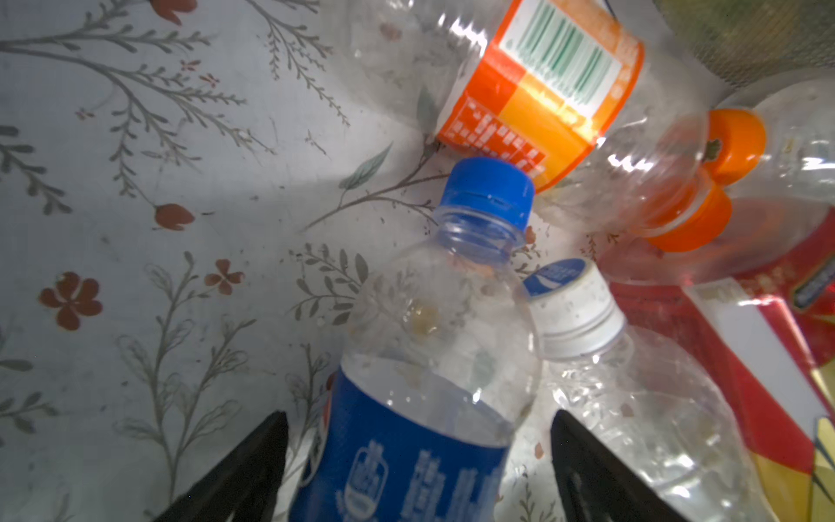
The Euclidean distance from the gripper fingertips to the blue cap at (488, 187) is 7.6 cm.
The distance separating the blue-capped bottle at (404, 432) from the fingertips is 2.9 cm.
